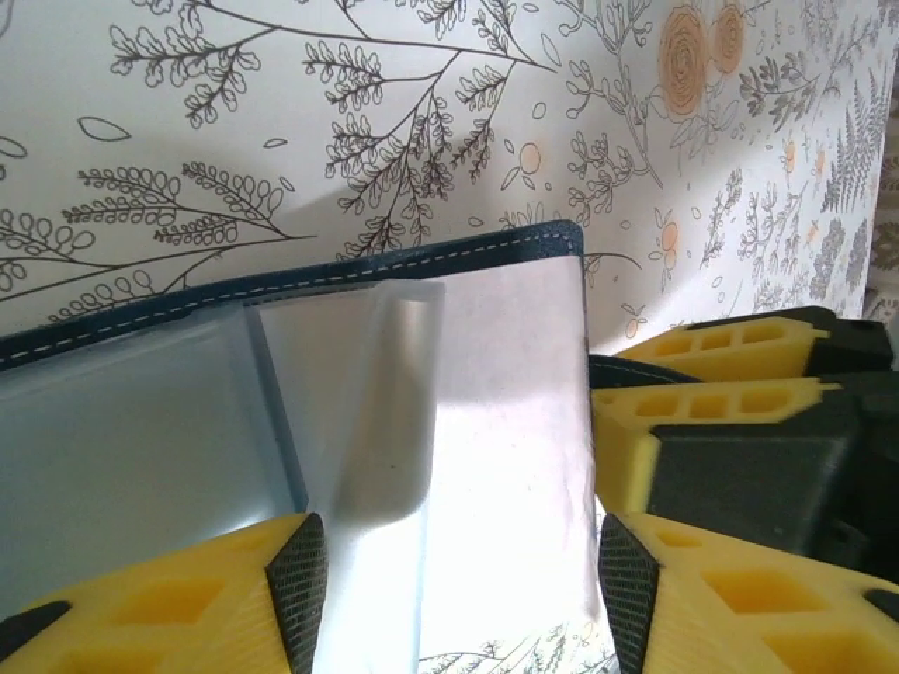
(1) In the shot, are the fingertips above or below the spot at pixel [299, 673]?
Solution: Above.
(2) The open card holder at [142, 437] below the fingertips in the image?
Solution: No.
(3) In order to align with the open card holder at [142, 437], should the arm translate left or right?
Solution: Left.
